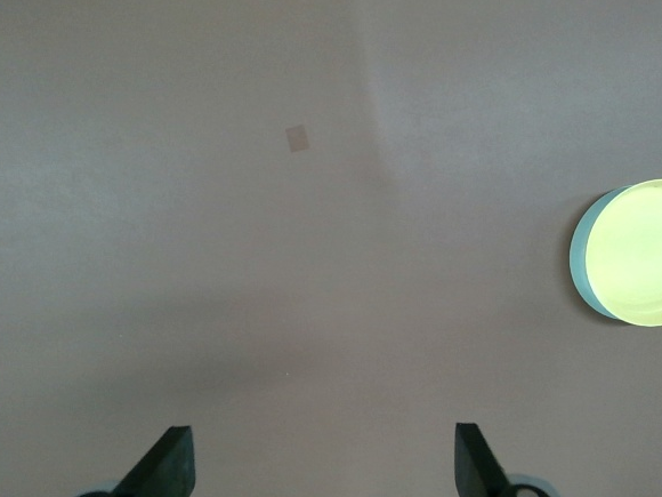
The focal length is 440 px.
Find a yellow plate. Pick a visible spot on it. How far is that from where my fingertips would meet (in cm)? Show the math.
Where the fingertips would meet: pixel (326, 432), depth ≈ 16.4 cm
Yellow plate: pixel (651, 246), depth ≈ 57.1 cm
Ahead = object depth − fingertip depth = 57.1 − 16.4 = 40.7 cm
Right of the fingertips ≈ 39.7 cm
Down from the fingertips ≈ -8.7 cm
Distance = √(ahead² + right² + down²) = √(40.7² + 39.7² + (-8.7)²) = 57.5 cm
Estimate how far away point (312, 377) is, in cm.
59.3
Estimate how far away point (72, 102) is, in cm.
53.6
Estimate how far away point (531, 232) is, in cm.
57.6
